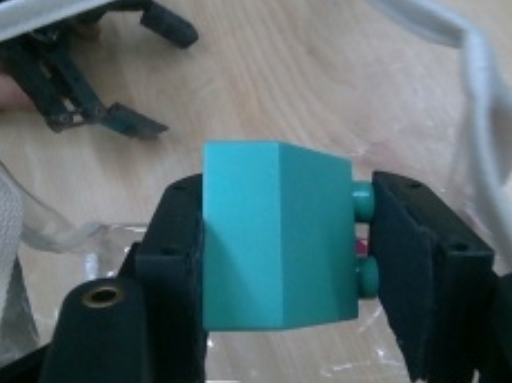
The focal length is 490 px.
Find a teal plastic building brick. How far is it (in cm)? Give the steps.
Position in the image: (281, 208)
Endpoints: (288, 145), (288, 328)
Apparent size = 328 − 145 = 183 px
Actual size ≈ 3.1 cm
Distance from the camera = focal length × actual size / apparent size = 490 × 3.1 / 183 = 8.3 cm
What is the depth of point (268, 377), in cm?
28.0
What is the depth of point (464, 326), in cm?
7.4
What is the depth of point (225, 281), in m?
0.082
